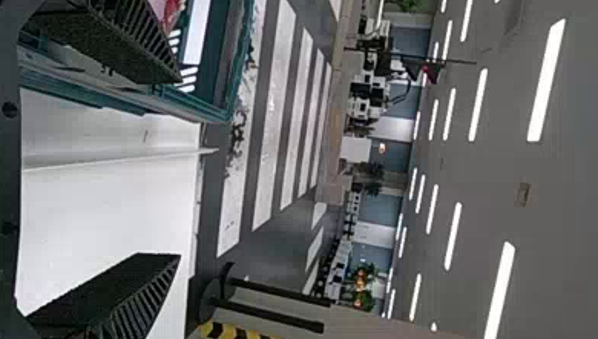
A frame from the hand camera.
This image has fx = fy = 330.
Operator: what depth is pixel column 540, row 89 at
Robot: Somewhere near 3.529 m.
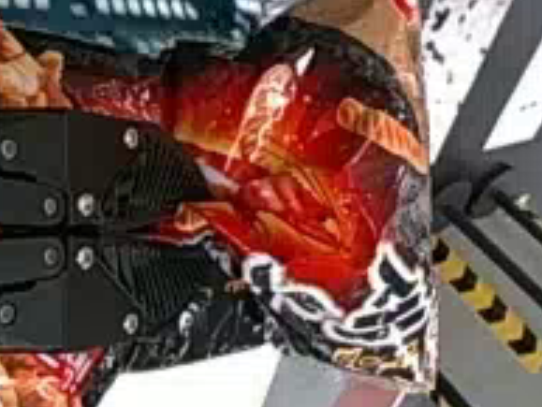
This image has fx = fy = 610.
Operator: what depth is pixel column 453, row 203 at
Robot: Somewhere near 2.642 m.
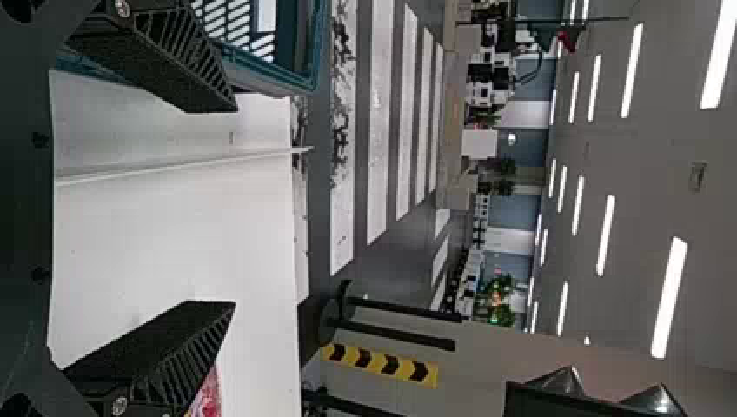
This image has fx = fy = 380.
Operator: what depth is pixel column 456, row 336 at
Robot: Somewhere near 2.810 m.
